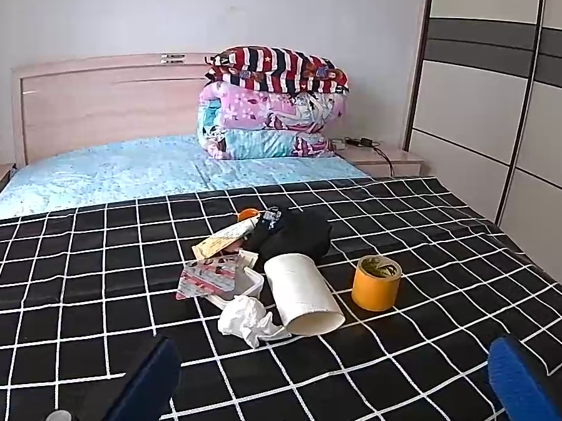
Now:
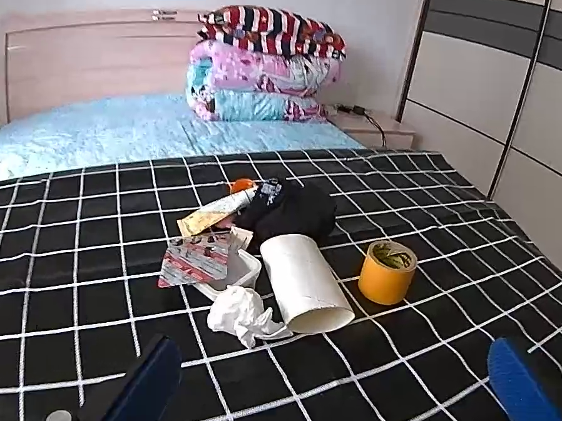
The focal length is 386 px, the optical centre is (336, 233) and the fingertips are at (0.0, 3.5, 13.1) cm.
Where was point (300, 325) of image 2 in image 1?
[297, 327]
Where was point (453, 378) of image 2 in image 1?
[437, 371]
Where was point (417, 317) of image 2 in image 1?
[405, 321]
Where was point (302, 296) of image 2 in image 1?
[298, 303]
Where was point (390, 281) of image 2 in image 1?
[378, 289]
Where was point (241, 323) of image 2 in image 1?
[246, 326]
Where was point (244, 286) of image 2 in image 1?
[248, 296]
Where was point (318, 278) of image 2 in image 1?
[313, 288]
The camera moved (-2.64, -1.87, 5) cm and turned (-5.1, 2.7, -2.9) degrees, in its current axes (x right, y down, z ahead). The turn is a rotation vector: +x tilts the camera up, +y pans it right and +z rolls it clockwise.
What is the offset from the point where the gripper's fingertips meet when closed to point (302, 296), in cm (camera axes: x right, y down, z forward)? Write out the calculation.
Match in image 1: (298, 303)
Lens distortion: small
With the camera's turn undone = (298, 303) rotated by (5.1, -2.7, 2.9) degrees = (277, 266)
Disparity in y = 266 - 296 = -30 px
Pixels from centre = 266 - 233 = 33 px
Depth = (focal length * move down - pixels from centre * move ahead) / disparity = (386 * (-1.87) - 33 * 5) / (-30) = (-721.82 - 165) / (-30) = -886.82 / (-30) = 29.6 cm
Right of the camera = (x - centre x) * depth / focal length = (302 - 336) * 29.6 / 386 = -2.6 cm
Down from the camera = (y - centre y) * depth / focal length = (296 - 233) * 29.6 / 386 = 4.8 cm
From the fingertips = (right, down, depth) - fingertips = (-2.6, 4.8, 29.6) - (0.0, 3.5, 13.1) = (-2.6, 1.3, 16.5) cm
Between the fingers? no
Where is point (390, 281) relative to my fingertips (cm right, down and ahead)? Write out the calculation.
Match in image 1: (378, 289)
Lens distortion: small
With the camera's turn undone = (378, 289) rotated by (5.1, -2.7, 2.9) degrees = (357, 256)
Disparity in x = 357 - 390 = -33 px
Pixels from centre = 357 - 336 = 21 px
Depth = (focal length * move right - pixels from centre * move ahead) / disparity = (386 * (-2.64) - 21 * 5) / (-33) = (-1019.04 - 105) / (-33) = -1124.04 / (-33) = 34.1 cm
Right of the camera = (x - centre x) * depth / focal length = (390 - 336) * 34.1 / 386 = 4.8 cm
Down from the camera = (y - centre y) * depth / focal length = (281 - 233) * 34.1 / 386 = 4.2 cm
From the fingertips = (right, down, depth) - fingertips = (4.8, 4.2, 34.1) - (0.0, 3.5, 13.1) = (4.8, 0.7, 21.0) cm
Between the fingers? no
